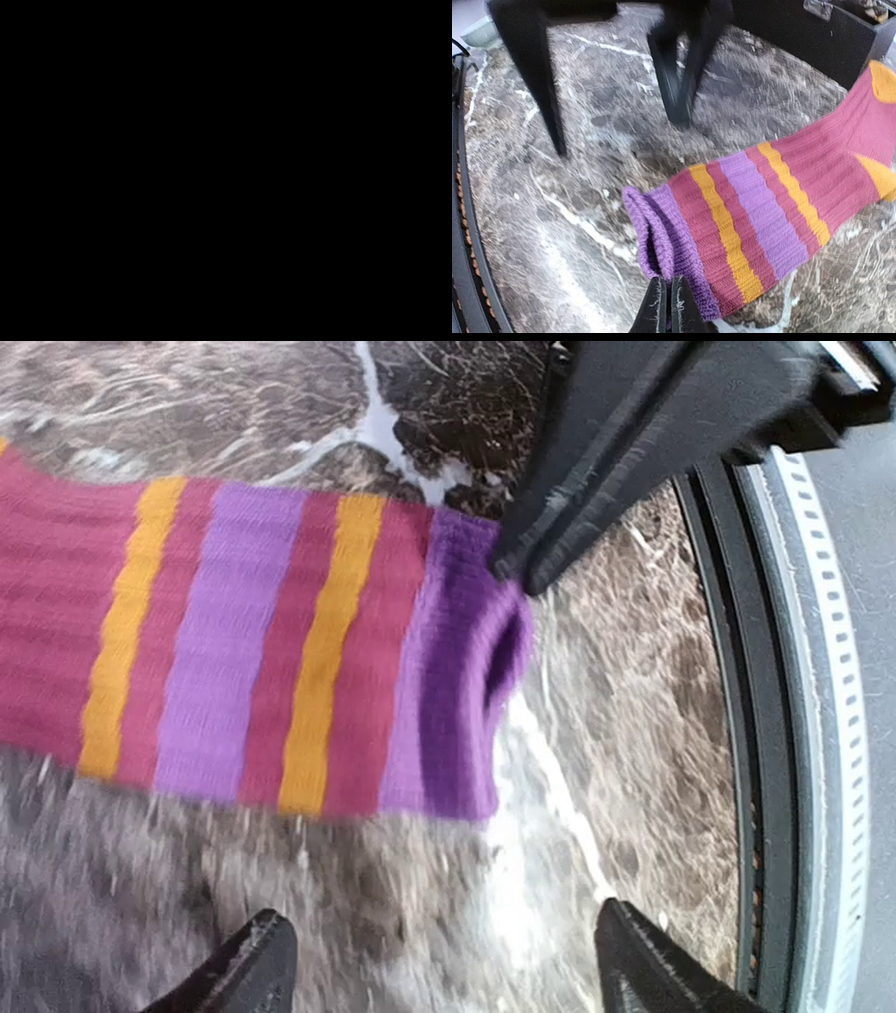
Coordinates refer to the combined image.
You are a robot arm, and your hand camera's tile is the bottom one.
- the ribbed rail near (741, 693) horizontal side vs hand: right
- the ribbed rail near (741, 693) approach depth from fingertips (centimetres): 8.2
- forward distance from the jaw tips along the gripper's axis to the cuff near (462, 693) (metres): 0.035
